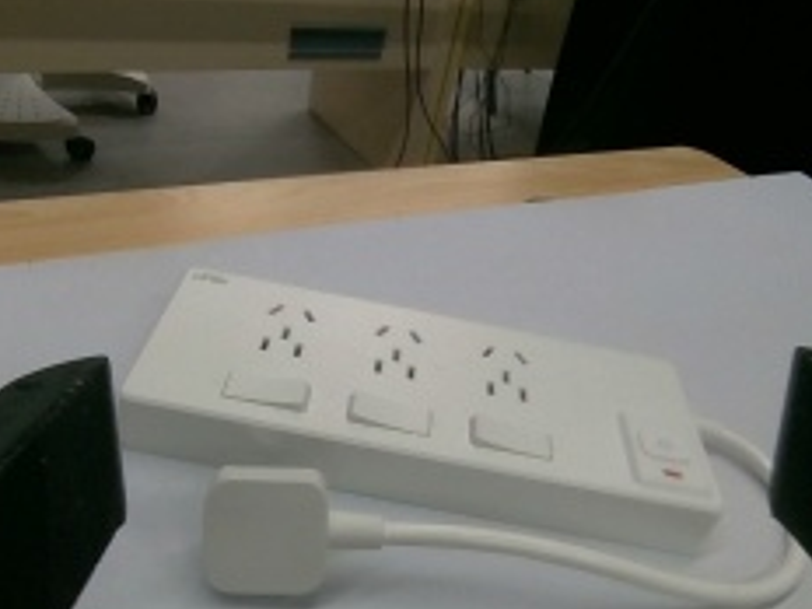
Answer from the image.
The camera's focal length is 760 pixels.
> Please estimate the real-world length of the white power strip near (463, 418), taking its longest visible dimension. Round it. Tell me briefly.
Lengthwise, the white power strip near (463, 418) comes in at around 21 centimeters.
